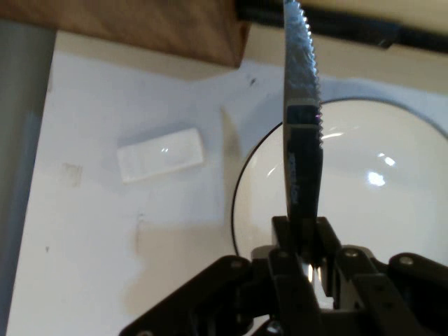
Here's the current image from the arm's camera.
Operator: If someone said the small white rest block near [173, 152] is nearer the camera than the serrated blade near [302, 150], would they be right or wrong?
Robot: wrong
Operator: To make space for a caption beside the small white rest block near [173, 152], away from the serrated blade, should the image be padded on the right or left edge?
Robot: left
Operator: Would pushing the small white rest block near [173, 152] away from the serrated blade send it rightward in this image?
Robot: no
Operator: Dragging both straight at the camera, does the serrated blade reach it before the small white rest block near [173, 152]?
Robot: yes
